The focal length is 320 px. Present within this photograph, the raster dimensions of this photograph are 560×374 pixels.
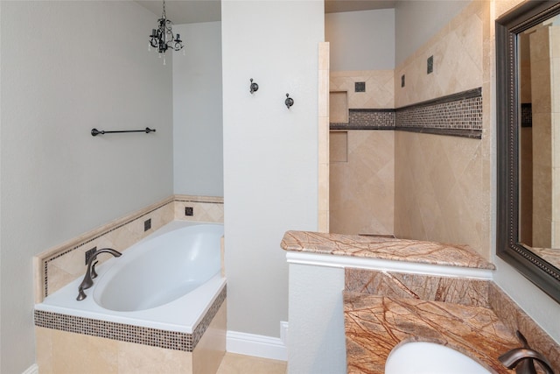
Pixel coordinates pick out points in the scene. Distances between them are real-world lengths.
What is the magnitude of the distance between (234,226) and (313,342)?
3.60ft

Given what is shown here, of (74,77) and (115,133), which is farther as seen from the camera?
(115,133)

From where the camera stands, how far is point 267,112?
213 centimetres

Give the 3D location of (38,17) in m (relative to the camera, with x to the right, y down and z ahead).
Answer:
(-1.41, -0.98, 1.86)

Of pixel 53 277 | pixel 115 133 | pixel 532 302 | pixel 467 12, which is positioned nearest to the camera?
pixel 532 302

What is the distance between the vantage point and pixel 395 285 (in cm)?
123

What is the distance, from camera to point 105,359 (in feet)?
5.88

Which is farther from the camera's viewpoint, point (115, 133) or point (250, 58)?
point (115, 133)

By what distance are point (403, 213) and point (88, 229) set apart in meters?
2.48

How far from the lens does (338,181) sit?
126 inches

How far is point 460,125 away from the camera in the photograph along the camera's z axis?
1500 millimetres

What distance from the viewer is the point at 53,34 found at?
1966 mm

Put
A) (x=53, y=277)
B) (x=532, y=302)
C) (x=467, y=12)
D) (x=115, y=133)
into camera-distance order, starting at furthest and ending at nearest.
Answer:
(x=115, y=133), (x=53, y=277), (x=467, y=12), (x=532, y=302)

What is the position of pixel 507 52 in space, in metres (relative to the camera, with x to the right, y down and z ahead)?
(0.75, -0.44, 1.05)

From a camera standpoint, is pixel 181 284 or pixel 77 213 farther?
pixel 181 284

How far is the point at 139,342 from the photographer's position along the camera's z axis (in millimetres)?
1761

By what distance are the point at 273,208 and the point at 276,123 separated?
0.58 metres

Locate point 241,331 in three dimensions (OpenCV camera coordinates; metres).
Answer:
(-0.28, 1.04, 2.29)

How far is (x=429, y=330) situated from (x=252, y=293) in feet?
4.76

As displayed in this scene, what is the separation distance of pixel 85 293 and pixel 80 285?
73 mm

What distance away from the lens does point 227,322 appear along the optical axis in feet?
7.55

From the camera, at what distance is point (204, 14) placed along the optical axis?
3.01 meters

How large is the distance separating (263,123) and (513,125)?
1.43 metres
